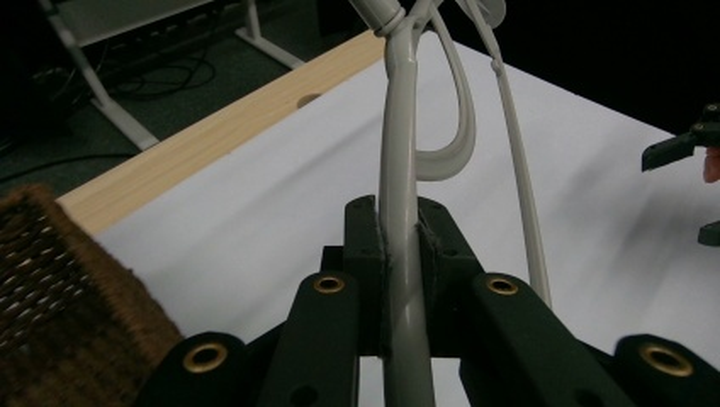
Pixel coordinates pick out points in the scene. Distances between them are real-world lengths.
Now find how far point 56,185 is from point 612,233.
64.1 in
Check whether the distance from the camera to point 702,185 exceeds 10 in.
yep
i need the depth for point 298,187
15.9 in
